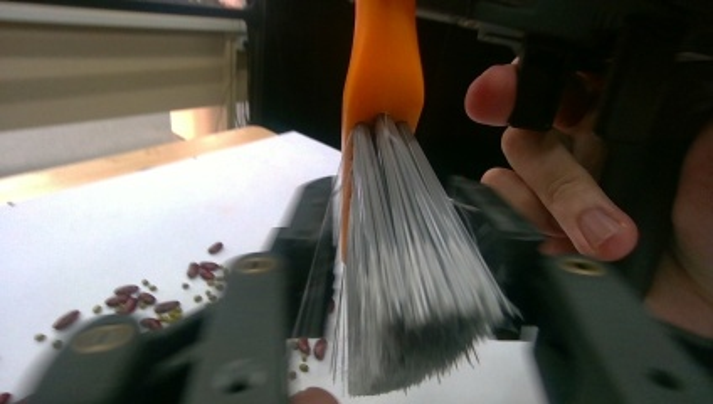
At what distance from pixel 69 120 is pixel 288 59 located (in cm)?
84.6

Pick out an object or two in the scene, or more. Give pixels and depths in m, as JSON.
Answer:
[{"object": "brush", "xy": [402, 253], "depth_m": 0.073}]

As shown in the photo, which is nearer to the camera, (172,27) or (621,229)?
(621,229)

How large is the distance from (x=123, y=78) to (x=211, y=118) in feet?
1.43

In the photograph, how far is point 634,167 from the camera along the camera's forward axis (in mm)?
118

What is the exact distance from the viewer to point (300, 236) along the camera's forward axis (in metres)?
0.08

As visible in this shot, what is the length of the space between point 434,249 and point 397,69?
58mm

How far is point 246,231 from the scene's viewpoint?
1.255 feet

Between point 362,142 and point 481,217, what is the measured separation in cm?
3.6

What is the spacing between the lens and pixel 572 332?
0.190 ft

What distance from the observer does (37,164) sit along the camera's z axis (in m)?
1.33

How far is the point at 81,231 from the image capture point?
1.122 feet

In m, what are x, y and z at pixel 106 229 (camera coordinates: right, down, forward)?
(-0.242, 0.027, 0.350)

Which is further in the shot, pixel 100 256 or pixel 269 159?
pixel 269 159

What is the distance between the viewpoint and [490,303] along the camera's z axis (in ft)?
0.22

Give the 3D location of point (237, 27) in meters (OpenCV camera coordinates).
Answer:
(-0.537, -0.790, 1.646)

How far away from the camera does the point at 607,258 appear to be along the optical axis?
110 mm

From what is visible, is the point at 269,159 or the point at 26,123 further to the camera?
the point at 26,123
